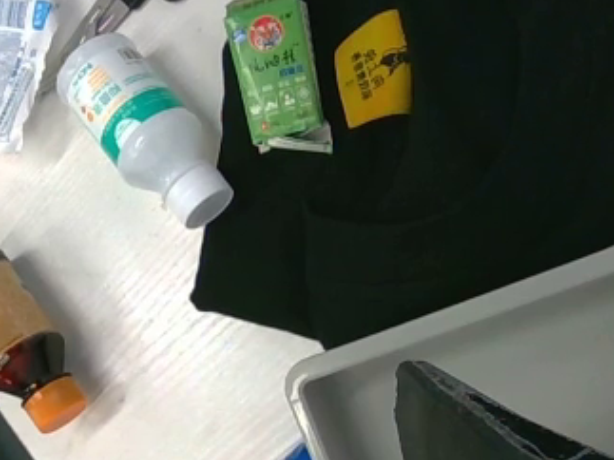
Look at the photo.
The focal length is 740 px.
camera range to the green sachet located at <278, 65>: 33.0 cm.
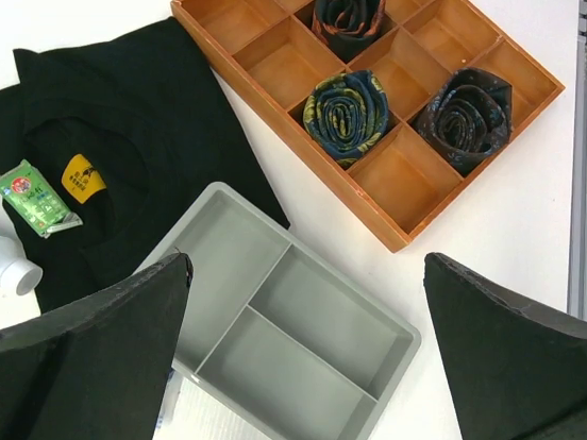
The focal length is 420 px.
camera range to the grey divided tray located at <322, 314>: 39.3 cm.
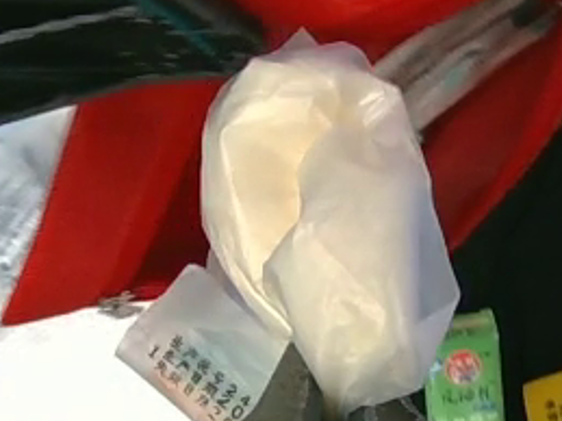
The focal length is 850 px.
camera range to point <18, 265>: 42.1 cm.
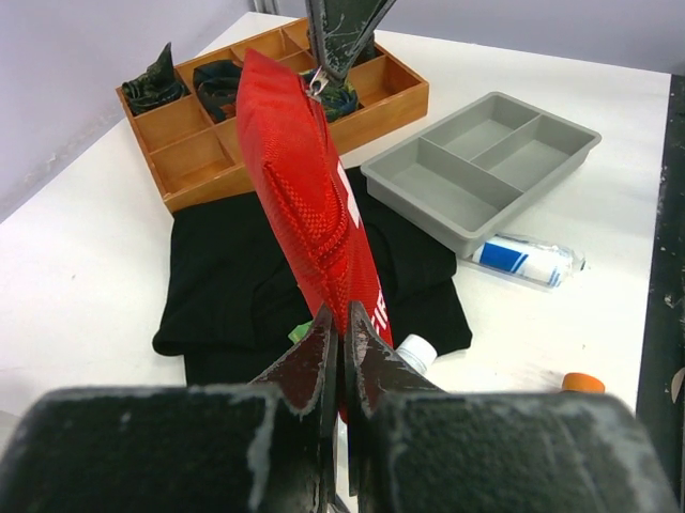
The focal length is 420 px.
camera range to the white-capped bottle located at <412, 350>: 33.5 cm.
